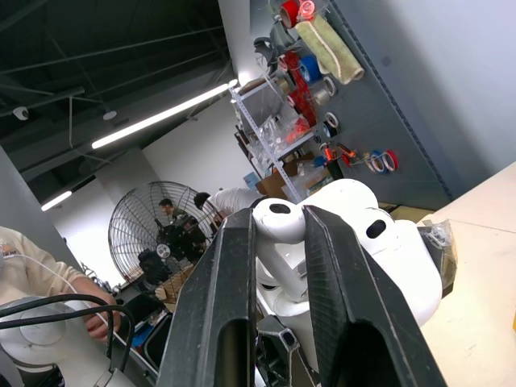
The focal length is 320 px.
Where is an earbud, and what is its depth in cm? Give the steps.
Pixel: (278, 220)
Endpoints: (278, 199), (278, 243)
Span in the image = 243 - 199 = 44 px
Physical span ~ 1.4 cm
Distance = focal length * physical span / span in the image = 320 * 1.4 / 44 = 10.2 cm
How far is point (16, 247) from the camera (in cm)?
88.3
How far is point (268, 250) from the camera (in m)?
0.106
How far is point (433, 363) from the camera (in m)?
0.055
